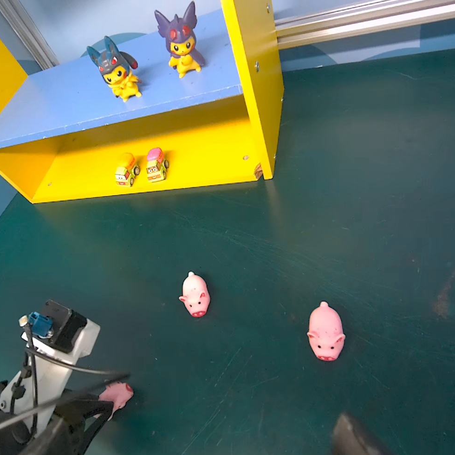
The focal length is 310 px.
**Question:** Looking at the picture, what's the actual width of the small pink soft-plastic pig at pixel (325, 326)?
A) 20.9 cm
B) 6.2 cm
C) 11.4 cm
D) 3.4 cm
**Answer:** D

**Question:** depth check: the blue board vs the small pink soft-plastic pig at pixel (325, 326), which is farther
A) the blue board
B) the small pink soft-plastic pig
**Answer:** A

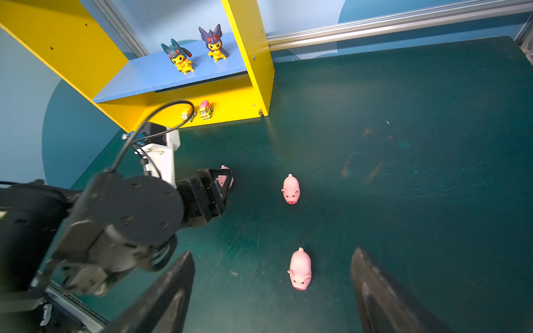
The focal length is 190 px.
**Question:** depth check: the blue board at pixel (148, 73) vs the small pink soft-plastic pig at pixel (298, 272), which is farther
A) the small pink soft-plastic pig
B) the blue board
**Answer:** B

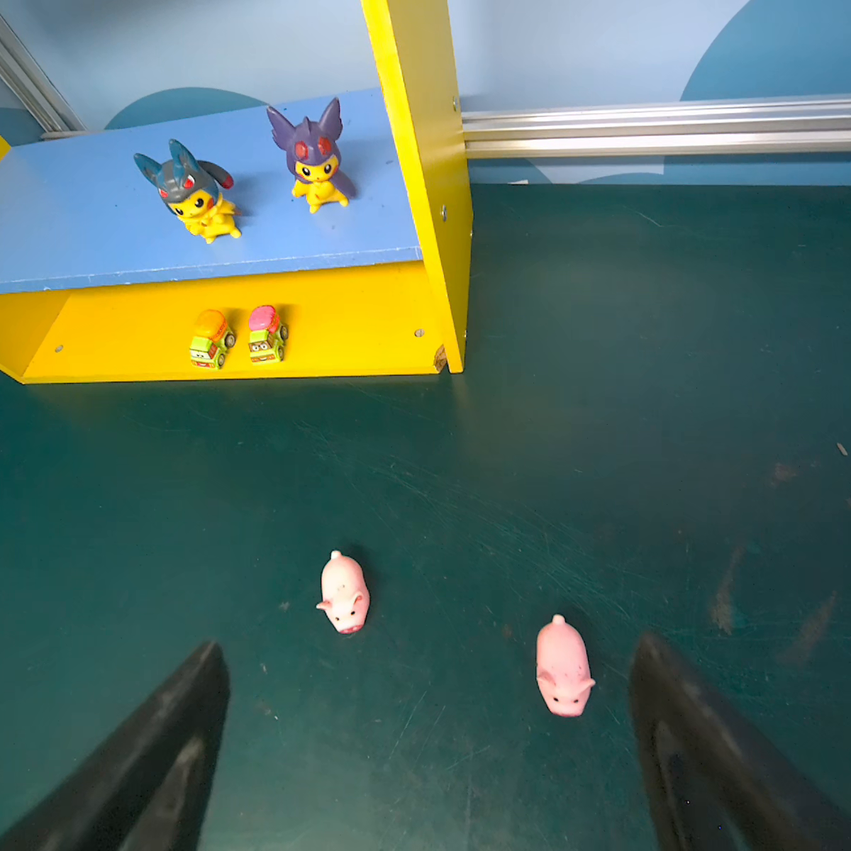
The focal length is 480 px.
**Question:** depth check: the blue board vs the small pink soft-plastic pig at pixel (565, 681), which is farther
A) the blue board
B) the small pink soft-plastic pig
**Answer:** A

